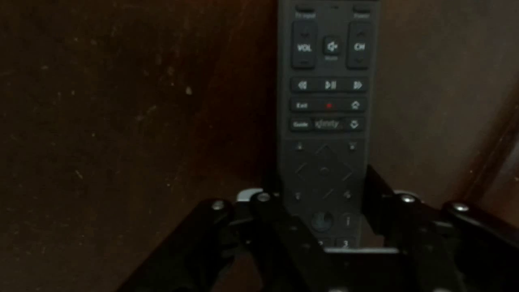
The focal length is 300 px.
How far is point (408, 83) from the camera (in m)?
0.164
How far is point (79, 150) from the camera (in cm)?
14.6
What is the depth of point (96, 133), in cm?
14.5
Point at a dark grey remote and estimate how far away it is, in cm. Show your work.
Position in the image: (327, 28)
Edge pixels: (277, 122), (369, 124)
Size in pixels = √((369 - 277)² + (124 - 122)²) = 92 px
Physical size ≈ 4.3 cm
Depth = focal length × physical size / size in pixels = 300 × 4.3 / 92 = 14.0 cm
